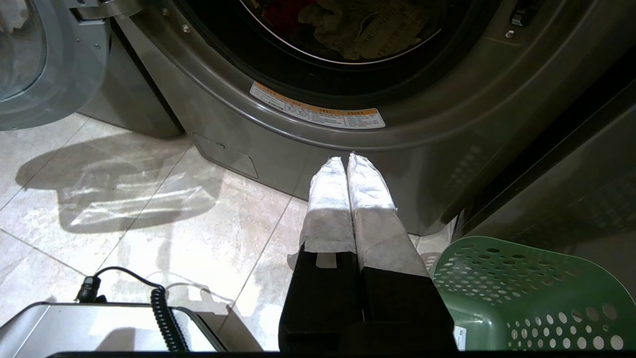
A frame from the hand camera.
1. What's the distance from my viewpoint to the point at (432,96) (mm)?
roughly 432 mm
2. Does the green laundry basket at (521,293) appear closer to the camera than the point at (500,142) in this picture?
no
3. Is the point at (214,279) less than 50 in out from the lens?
yes
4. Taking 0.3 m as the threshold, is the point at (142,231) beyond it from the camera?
yes
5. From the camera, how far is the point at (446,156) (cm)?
roughly 48.0 cm
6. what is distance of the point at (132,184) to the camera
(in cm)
roughly 85.7 cm
